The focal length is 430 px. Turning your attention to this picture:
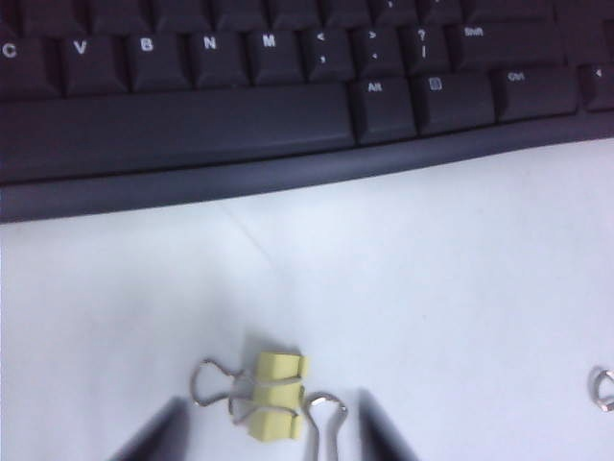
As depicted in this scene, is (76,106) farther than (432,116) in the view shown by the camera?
No

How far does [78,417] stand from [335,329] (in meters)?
0.081

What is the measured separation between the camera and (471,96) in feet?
0.503

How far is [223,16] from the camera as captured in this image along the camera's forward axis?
0.136 metres

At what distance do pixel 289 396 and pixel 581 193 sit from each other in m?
0.145

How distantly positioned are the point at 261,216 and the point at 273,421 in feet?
0.217

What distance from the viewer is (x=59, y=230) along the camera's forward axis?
0.444 feet

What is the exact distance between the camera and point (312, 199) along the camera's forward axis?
156 millimetres

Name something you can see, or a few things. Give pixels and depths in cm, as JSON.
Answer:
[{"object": "small yellow binder clip", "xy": [276, 395], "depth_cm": 13.9}]

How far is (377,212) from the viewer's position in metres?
0.161

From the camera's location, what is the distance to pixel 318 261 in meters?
0.152

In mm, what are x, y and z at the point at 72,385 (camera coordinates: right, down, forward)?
(-71, 45, 127)

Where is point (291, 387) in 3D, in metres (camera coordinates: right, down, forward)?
(-0.008, 0.050, 0.141)

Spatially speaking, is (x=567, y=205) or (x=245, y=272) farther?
(x=567, y=205)

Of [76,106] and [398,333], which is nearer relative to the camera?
[76,106]

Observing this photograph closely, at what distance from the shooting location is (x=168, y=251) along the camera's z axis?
141 mm

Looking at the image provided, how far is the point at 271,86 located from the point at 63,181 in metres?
0.066

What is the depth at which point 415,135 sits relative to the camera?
15.1cm
